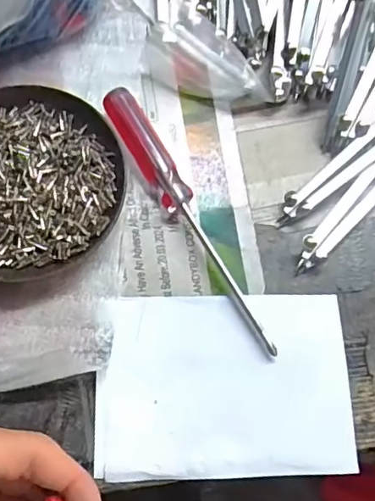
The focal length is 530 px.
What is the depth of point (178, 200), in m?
0.296
